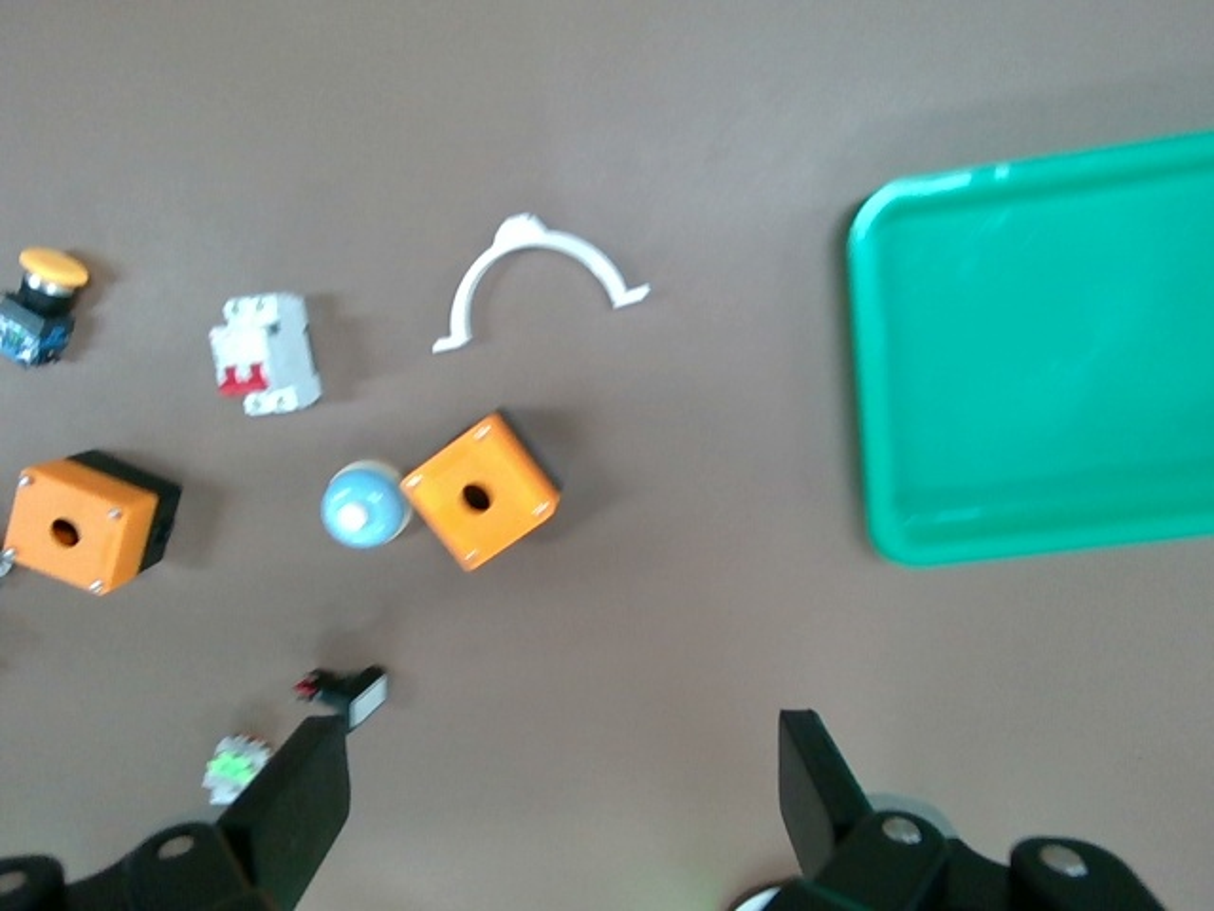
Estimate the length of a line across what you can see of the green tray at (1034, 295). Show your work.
Actual size ≈ 26.0 cm
Edges: (1027, 163), (1057, 549)
Size in pixels = √((1057 - 1027)² + (549 - 163)²) = 387 px
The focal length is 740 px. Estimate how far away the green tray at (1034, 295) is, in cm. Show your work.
Distance = focal length × actual size / size in pixels = 740 × 26.0 / 387 = 49.7 cm
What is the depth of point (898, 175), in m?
0.485
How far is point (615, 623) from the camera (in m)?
0.573
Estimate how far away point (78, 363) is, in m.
0.547
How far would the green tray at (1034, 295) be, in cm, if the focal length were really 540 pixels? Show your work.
Distance = focal length × actual size / size in pixels = 540 × 26.0 / 387 = 36.3 cm
